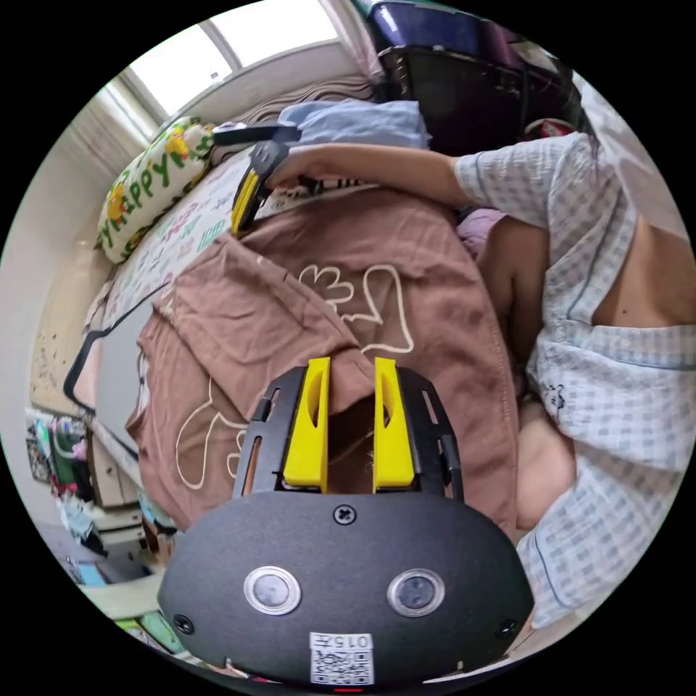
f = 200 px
(1) Which is further into the scene, pixel <495, 455> or the brown long sleeve shirt located at <406, 290>?
Solution: The brown long sleeve shirt located at <406, 290>
(2) Which one is more distant from the lens: pixel <204, 332> or pixel <285, 193>?
Solution: Pixel <285, 193>
(3) From the camera, how far is pixel <213, 483>?
Solution: About 9.4 in
